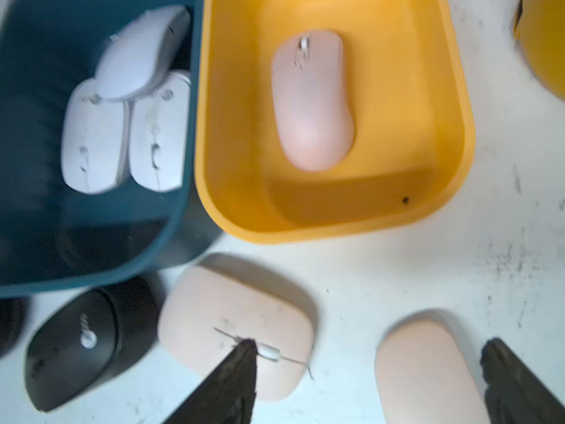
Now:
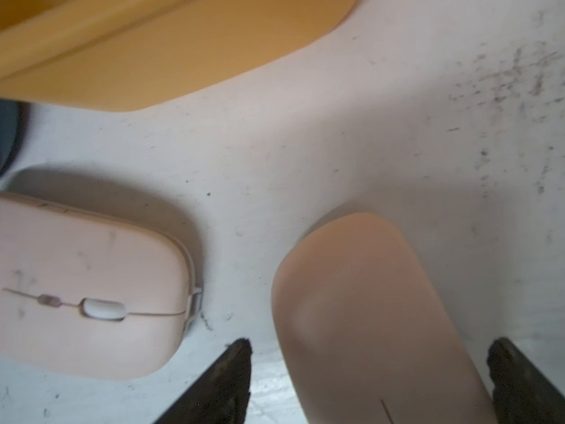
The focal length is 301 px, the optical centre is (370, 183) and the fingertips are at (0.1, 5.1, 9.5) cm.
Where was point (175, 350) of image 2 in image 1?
[295, 387]
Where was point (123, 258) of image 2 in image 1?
[285, 323]
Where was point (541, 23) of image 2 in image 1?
[523, 234]
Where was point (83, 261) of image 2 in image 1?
[263, 320]
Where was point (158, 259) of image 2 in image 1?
[303, 327]
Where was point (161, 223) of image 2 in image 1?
[301, 305]
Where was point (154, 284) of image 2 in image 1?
[298, 342]
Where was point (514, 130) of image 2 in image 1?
[506, 288]
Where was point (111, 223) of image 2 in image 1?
[280, 300]
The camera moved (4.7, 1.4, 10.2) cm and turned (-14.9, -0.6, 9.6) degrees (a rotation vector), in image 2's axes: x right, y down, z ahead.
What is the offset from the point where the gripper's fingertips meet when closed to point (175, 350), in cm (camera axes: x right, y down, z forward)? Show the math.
Same point in image 1: (295, 387)
Lens distortion: small
Without the rotation = (295, 387) rotated by (14.9, 0.6, -9.6) degrees = (332, 296)
Parallax in x = 332 - 175 = 157 px
Pixels from centre = 332 - 370 = -38 px
Depth = (focal length × move right - pixels from centre × move ahead) / parallax = (301 × 4.7 - (-38) × 10.2) / 157 = (1414.7 - (-387.6)) / 157 = 1802.3 / 157 = 11.5 cm
Right of the camera ≈ -7.5 cm
Down from the camera ≈ 6.0 cm
From the fingertips = (right, down, depth) - fingertips = (-7.5, 6.0, 11.5) - (0.1, 5.1, 9.5) = (-7.6, 0.9, 2.0) cm
Is that point where the fingertips would close? no
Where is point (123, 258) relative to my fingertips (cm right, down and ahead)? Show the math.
Same point in image 1: (285, 323)
Lens distortion: small
Without the rotation = (285, 323) rotated by (14.9, 0.6, -9.6) degrees = (312, 247)
Parallax in x = 312 - 123 = 189 px
Pixels from centre = 312 - 370 = -58 px
Depth = (focal length × move right - pixels from centre × move ahead) / parallax = (301 × 4.7 - (-58) × 10.2) / 189 = (1414.7 - (-591.6)) / 189 = 2006.3 / 189 = 10.6 cm
Right of the camera = (x - centre x) × depth / focal length = (123 - 370) × 10.6 / 301 = -8.7 cm
Down from the camera = (y - centre y) × depth / focal length = (258 - 183) × 10.6 / 301 = 2.6 cm
From the fingertips = (right, down, depth) - fingertips = (-8.7, 2.6, 10.6) - (0.1, 5.1, 9.5) = (-8.8, -2.5, 1.1) cm
Is that point where the fingertips would close? no
